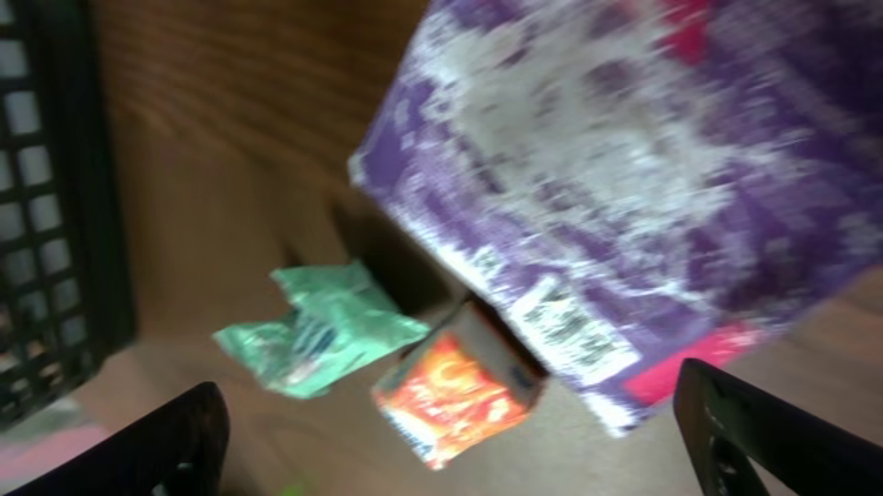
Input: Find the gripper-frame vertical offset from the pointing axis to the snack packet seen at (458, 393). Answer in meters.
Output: down 0.066 m
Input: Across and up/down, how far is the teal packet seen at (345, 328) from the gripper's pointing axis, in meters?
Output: left 0.044 m; down 0.051 m
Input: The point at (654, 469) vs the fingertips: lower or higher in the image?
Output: lower
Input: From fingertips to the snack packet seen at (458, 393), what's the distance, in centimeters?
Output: 10.1 cm
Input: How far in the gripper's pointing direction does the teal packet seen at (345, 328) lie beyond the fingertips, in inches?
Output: 4.1 in
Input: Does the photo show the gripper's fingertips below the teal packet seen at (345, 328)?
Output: yes
